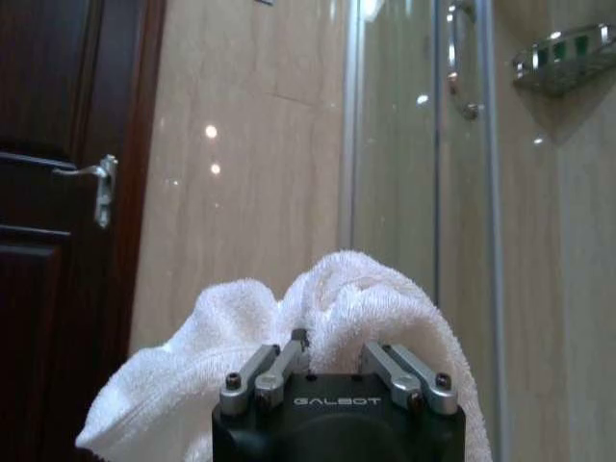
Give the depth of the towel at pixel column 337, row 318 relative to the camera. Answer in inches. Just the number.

6.8

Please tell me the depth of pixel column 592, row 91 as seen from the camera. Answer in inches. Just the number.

45.7

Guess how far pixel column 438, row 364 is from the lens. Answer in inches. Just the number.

6.8

